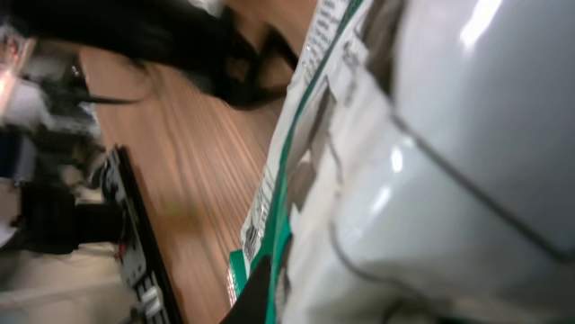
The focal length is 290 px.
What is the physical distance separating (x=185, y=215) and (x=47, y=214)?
159 mm

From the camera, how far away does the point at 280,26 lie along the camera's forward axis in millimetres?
352

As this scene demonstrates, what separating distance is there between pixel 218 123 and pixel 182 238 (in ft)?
0.544

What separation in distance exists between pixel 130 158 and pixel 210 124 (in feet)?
0.683

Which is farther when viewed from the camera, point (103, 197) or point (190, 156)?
point (103, 197)

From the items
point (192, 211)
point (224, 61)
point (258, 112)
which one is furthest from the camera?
point (192, 211)

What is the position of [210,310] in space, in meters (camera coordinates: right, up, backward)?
(-0.090, -0.181, -0.353)

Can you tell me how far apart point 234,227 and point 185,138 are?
0.534 feet

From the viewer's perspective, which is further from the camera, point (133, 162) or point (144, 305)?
point (133, 162)

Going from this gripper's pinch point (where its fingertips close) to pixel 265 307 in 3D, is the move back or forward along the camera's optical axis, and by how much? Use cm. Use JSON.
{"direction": "back", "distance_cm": 3.3}

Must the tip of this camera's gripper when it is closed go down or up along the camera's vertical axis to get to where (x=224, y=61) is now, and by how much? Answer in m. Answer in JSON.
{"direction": "up", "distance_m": 0.112}

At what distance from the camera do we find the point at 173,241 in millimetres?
411

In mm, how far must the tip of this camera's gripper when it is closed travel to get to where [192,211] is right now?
329

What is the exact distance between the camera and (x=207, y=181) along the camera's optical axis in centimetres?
38.9

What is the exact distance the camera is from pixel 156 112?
1.590 feet

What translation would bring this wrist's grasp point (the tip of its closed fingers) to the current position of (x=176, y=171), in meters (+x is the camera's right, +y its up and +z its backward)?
(-0.159, 0.020, -0.335)

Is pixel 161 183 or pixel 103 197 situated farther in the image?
pixel 103 197

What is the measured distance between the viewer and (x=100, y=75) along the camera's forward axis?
638 millimetres

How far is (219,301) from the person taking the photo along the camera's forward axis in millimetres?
346

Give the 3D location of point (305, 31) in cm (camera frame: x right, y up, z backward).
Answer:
(2.3, 14.8, -33.0)

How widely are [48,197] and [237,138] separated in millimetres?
244

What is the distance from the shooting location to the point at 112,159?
0.497 metres

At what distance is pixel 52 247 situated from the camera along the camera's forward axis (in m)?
0.344

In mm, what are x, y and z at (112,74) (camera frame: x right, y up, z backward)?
(-358, 181, -602)

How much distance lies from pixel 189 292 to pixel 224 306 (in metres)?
0.065

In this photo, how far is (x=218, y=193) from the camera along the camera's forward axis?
0.373 m

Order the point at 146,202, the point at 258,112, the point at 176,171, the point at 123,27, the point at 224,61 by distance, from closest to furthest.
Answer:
the point at 123,27
the point at 224,61
the point at 258,112
the point at 176,171
the point at 146,202
